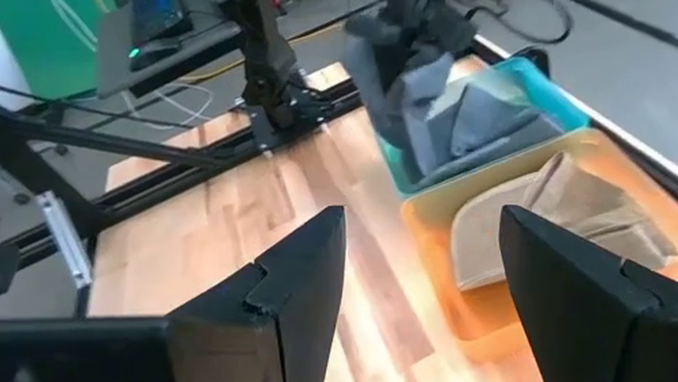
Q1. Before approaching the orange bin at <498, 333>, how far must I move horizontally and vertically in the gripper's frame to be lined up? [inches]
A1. Right: 3.6 in, down: 9.7 in

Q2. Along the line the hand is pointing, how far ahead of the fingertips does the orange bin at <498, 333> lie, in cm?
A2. 22.0 cm

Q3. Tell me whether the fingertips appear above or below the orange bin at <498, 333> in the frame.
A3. Above

